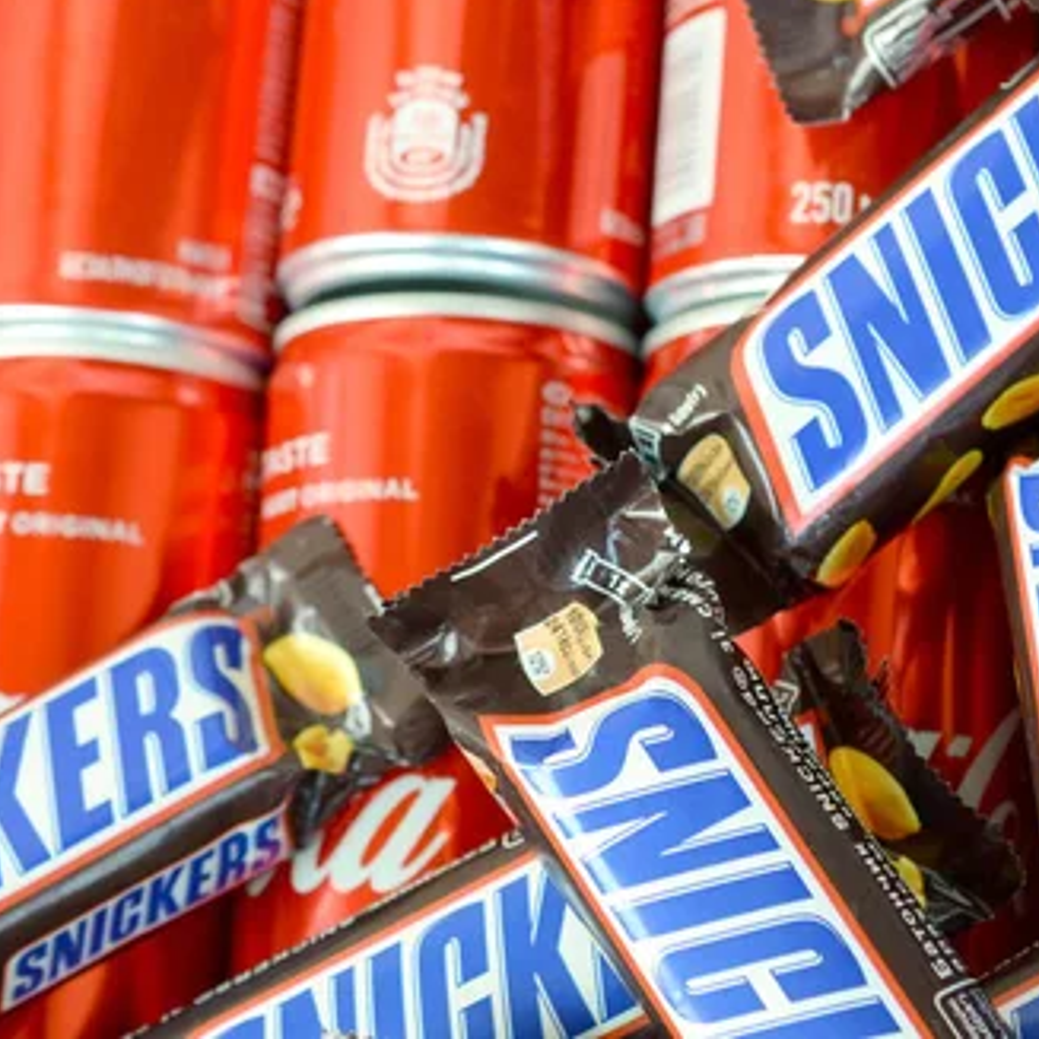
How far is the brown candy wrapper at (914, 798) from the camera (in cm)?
61.0
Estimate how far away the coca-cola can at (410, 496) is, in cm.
64.2
